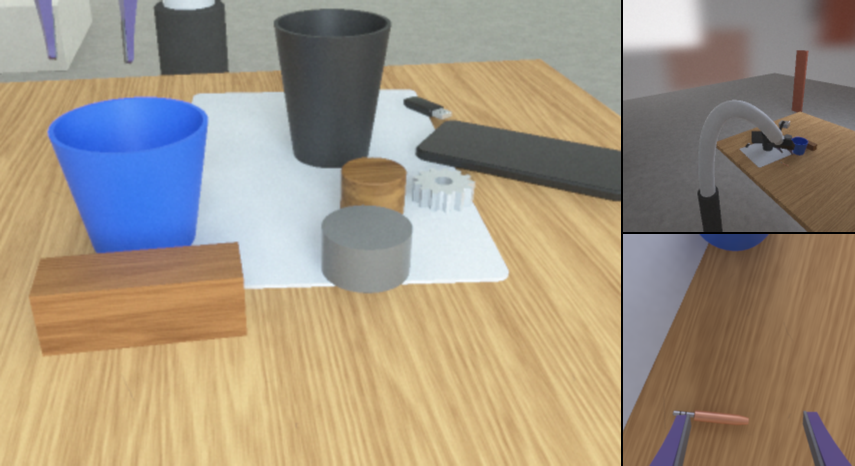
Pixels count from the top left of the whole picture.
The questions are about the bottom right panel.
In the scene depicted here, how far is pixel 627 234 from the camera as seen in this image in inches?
8.73

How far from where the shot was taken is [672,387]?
0.691ft

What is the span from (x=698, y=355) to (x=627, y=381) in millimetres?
49

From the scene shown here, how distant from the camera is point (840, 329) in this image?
0.237m

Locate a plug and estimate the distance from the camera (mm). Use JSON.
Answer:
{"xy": [715, 417], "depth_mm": 205}

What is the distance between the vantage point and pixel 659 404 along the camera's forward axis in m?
0.207

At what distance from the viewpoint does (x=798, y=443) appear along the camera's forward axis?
218mm

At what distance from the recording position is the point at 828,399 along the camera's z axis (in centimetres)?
22.7

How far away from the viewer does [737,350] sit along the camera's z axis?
0.728ft

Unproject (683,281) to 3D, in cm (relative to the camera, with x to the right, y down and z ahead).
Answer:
(-3.9, -4.8, 22.2)

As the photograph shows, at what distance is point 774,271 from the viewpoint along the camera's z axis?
23.7cm

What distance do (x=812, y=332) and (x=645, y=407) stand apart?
0.418 feet

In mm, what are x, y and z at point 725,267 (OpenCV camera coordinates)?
(-10, -60, 231)
